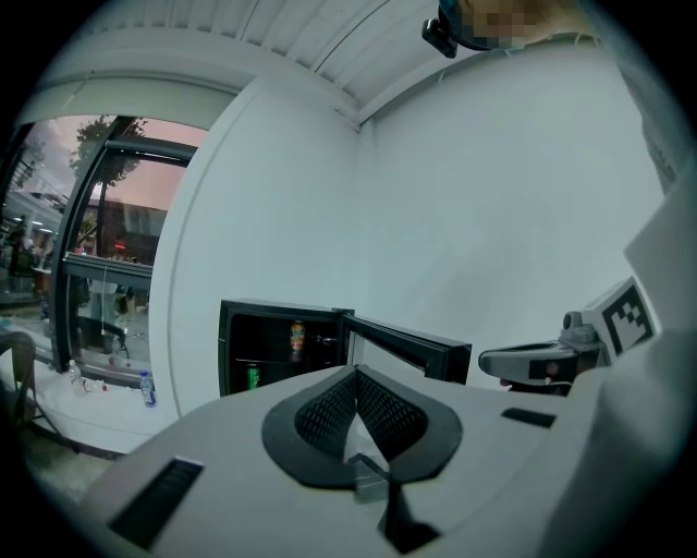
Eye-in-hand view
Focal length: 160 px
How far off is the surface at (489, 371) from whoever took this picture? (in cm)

13.3 cm.

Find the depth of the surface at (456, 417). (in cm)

4.5 cm.

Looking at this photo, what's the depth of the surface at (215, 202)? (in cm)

60.0 cm.

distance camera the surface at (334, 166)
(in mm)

1013 mm.

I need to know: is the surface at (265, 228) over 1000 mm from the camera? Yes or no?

No.

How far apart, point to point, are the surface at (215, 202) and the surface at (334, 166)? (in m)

0.797 m.

